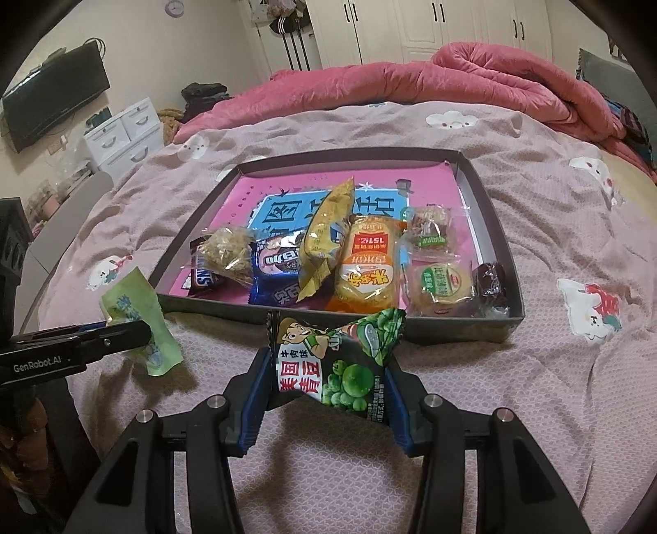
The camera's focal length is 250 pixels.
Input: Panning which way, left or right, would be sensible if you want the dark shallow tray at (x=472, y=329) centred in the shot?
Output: right
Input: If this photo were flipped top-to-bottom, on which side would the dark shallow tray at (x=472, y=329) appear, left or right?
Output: right
